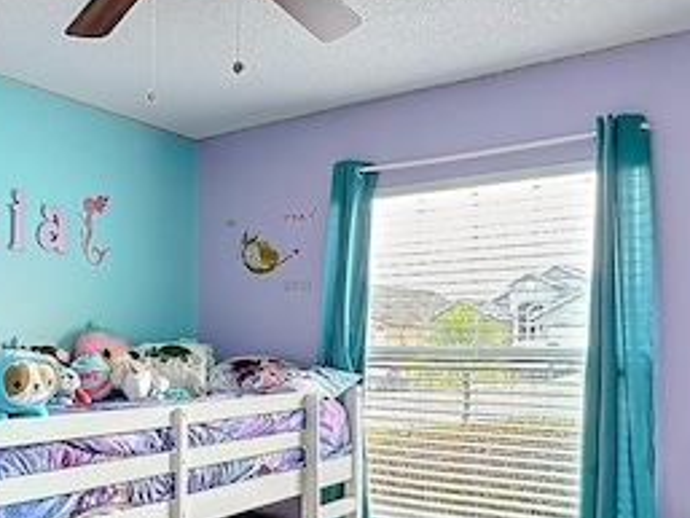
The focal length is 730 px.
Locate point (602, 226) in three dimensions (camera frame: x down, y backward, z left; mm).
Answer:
(-92, -2806, -913)

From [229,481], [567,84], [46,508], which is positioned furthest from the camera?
[567,84]

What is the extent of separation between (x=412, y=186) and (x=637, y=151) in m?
0.90

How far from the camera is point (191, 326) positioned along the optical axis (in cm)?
384

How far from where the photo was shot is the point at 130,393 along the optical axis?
2.44 metres

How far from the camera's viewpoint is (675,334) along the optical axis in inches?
108

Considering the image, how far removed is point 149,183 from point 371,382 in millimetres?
1496

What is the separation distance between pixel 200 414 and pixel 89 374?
47 cm

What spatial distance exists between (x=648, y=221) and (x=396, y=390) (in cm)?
122

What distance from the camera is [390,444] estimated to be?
10.6 ft

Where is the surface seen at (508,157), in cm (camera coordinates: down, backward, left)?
(-39, -311, -64)

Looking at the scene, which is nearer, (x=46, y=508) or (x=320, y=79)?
(x=46, y=508)

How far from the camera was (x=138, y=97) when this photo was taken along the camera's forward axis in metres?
3.26

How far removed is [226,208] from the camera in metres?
3.81

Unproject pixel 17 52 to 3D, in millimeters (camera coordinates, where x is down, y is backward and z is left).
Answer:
(-762, -2717, 1249)

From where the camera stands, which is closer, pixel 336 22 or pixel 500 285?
pixel 336 22

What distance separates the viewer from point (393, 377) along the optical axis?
3.28 metres

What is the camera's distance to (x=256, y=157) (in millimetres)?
3755

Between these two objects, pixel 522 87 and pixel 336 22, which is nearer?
pixel 336 22

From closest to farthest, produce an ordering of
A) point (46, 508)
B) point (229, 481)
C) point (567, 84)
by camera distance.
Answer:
point (46, 508)
point (229, 481)
point (567, 84)

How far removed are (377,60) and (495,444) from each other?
1.61m

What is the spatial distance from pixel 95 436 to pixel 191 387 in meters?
0.96

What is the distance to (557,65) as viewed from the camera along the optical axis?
3.06 m
